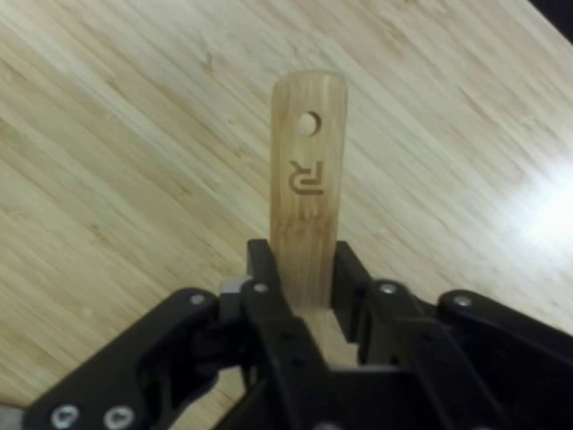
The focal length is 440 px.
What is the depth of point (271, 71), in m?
0.206
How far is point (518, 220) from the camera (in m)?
0.218
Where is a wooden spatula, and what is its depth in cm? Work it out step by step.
Position in the image: (309, 100)
Edge pixels: (271, 208), (338, 209)
Size in the image = sqrt((338 - 271)**2 + (209 - 208)**2) = 67 px
True size ~ 2.2 cm
Depth = focal length * true size / size in the image = 440 * 2.2 / 67 = 14.4 cm
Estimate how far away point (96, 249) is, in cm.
23.2
